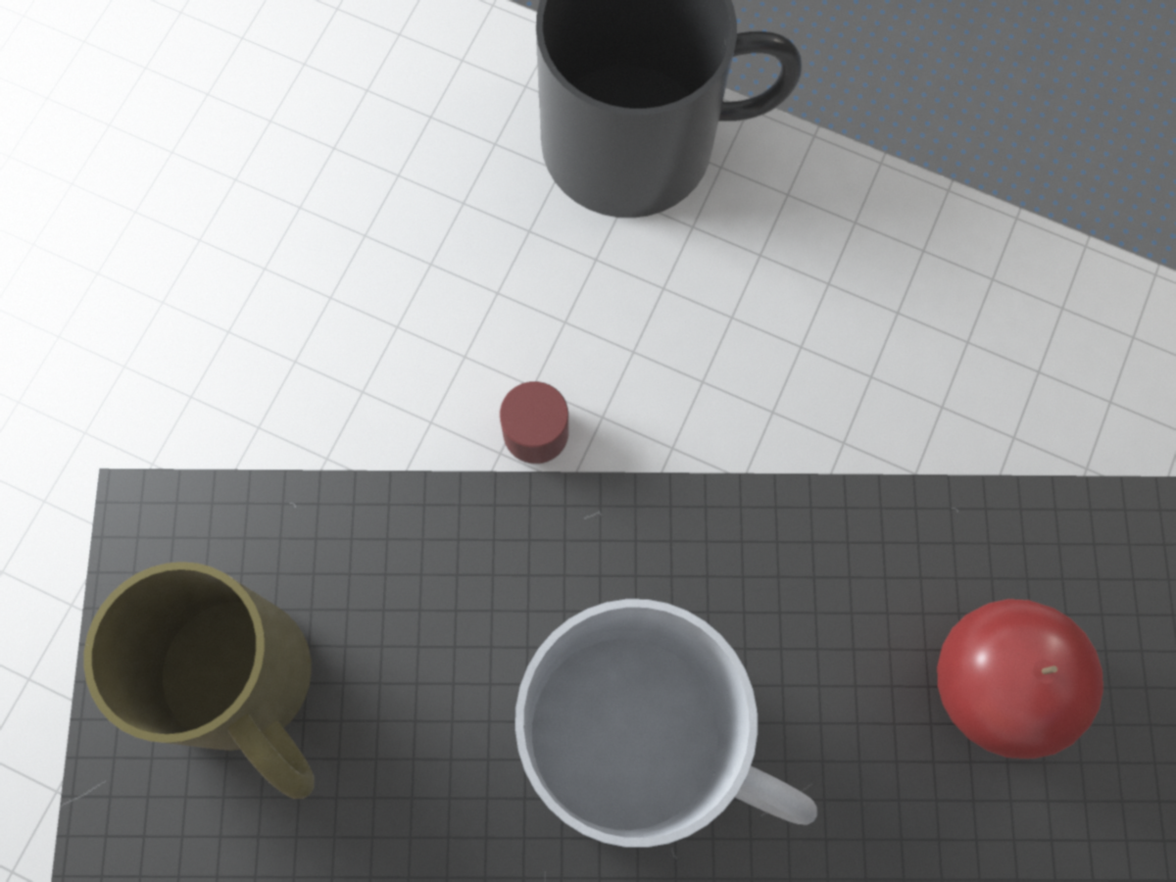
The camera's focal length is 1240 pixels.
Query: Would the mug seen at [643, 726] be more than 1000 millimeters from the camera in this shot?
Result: No
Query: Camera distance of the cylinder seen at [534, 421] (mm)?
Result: 569 millimeters
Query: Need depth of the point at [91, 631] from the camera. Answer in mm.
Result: 481 millimeters
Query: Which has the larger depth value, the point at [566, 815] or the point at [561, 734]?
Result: The point at [561, 734]
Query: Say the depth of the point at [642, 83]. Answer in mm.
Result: 649 millimeters
